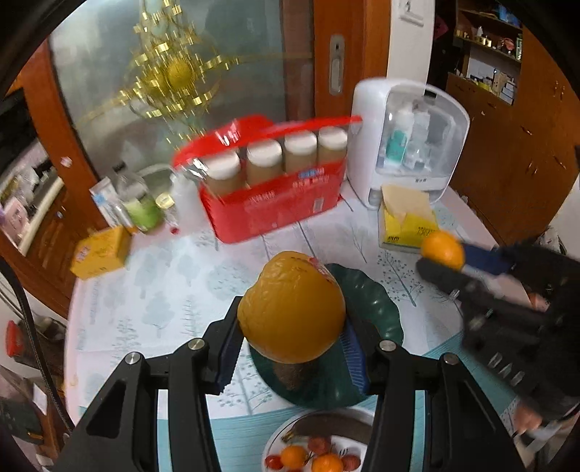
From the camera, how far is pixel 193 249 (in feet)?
1.479

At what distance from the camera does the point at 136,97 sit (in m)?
0.321

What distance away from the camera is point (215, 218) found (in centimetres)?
37.9

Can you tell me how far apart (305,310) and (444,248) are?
3.76 inches

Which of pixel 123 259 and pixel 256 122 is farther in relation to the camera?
pixel 123 259

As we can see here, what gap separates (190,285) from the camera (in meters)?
0.398

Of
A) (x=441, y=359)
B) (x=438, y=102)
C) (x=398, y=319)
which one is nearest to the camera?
(x=441, y=359)

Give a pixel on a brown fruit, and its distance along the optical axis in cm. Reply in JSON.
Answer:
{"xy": [290, 375], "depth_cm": 25.5}

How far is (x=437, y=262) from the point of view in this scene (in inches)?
4.48

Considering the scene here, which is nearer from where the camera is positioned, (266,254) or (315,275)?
(315,275)

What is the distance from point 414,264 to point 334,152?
27.2 cm

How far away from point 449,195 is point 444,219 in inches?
5.20

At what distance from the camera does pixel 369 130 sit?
361 millimetres

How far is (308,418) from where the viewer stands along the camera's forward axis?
0.781 ft

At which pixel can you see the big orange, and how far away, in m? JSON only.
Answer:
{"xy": [290, 312], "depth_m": 0.085}

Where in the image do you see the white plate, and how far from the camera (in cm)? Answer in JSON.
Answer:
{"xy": [279, 436], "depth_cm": 23.7}

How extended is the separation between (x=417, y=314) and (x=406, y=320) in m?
0.027

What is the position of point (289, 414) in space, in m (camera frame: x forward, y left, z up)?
(0.259, -0.001, -0.246)

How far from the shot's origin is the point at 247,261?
427 mm

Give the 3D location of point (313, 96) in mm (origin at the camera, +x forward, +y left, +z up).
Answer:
(450, -59, 362)
